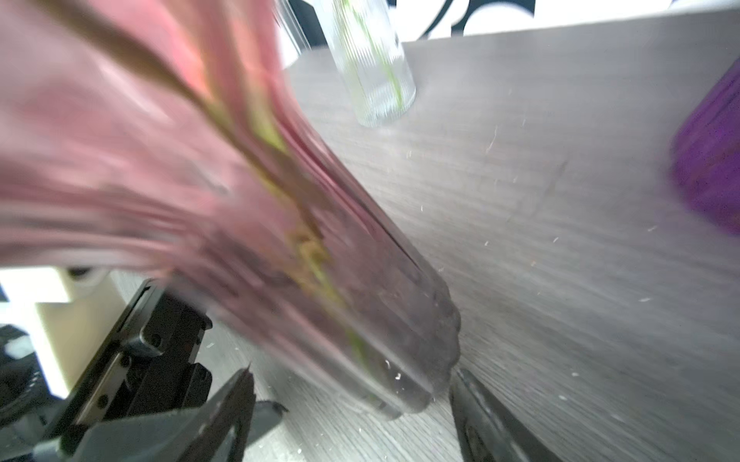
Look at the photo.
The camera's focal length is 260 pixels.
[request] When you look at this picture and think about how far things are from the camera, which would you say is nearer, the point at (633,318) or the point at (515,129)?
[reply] The point at (633,318).
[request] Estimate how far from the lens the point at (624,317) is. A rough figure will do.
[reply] Approximately 6 inches.
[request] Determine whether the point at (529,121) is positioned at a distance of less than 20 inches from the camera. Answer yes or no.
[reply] Yes.
